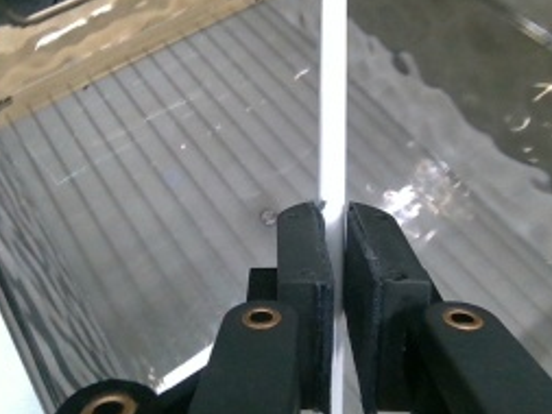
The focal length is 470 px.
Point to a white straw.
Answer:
(330, 83)

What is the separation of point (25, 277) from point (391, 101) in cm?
16.4

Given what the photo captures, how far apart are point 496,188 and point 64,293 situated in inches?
6.79

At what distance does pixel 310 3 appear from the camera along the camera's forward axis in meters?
0.253

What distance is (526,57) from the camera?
0.548 feet

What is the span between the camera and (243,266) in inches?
7.18

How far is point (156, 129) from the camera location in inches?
8.58

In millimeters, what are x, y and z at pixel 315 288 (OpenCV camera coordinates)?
(7, 14, 79)

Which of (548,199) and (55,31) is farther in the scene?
(55,31)

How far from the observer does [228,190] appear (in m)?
0.200

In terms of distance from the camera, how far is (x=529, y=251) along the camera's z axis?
0.181 meters

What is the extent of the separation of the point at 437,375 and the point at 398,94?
0.554 feet

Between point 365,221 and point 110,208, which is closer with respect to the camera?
point 365,221

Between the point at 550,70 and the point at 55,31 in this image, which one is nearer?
the point at 550,70

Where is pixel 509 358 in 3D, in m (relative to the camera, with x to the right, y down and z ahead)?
(0.031, 0.020, 0.061)

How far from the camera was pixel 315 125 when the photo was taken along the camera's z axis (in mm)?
214

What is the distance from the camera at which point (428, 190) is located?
0.195 m

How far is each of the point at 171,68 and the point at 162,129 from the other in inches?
1.51
